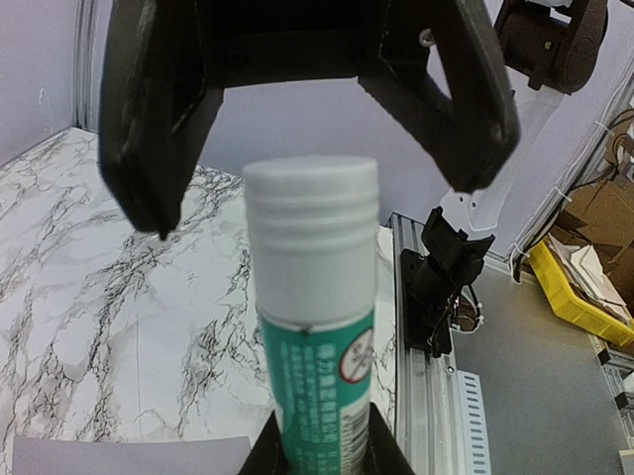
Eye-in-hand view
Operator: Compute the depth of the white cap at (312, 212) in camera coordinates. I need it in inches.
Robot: 1.6 inches
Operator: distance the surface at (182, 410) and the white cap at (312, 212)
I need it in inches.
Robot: 11.6 inches
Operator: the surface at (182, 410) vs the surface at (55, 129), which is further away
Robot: The surface at (55, 129)
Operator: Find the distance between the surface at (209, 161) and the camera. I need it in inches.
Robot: 24.7 inches
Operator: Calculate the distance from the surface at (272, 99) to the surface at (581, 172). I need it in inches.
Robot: 23.5 inches
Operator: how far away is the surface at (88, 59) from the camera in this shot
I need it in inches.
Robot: 20.2 inches
